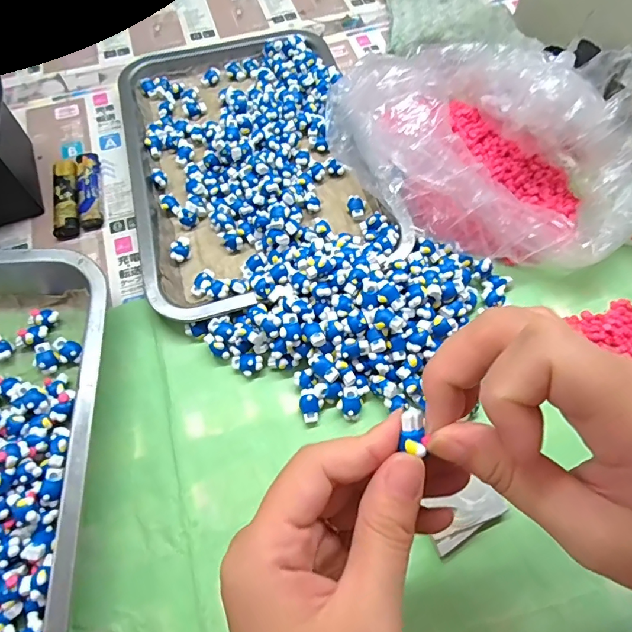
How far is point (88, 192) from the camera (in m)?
0.387
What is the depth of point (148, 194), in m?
0.385
